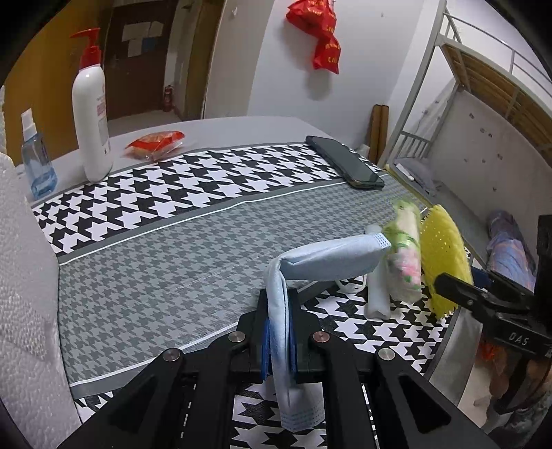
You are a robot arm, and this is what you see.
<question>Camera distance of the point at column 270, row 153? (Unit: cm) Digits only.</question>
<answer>30.6</answer>
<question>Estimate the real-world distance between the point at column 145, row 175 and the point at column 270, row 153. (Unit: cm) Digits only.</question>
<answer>18.4</answer>
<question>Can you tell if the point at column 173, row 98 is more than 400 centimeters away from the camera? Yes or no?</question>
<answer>No.</answer>
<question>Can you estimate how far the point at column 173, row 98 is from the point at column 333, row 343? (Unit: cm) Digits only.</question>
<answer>368.0</answer>
